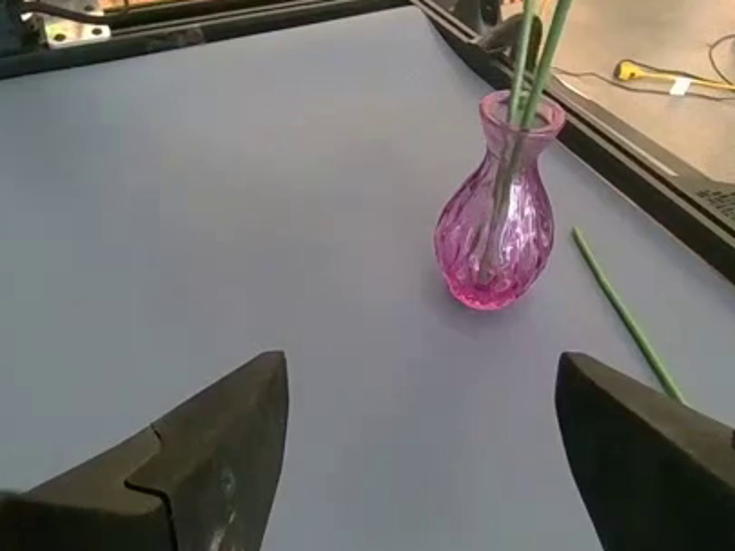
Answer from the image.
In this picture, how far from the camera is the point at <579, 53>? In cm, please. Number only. 248.2
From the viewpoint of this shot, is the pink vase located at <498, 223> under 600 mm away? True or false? true
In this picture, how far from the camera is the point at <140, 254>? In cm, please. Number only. 34.5
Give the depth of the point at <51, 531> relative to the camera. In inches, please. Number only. 1.6
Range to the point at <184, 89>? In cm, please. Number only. 47.6
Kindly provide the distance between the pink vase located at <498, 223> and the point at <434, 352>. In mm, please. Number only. 73
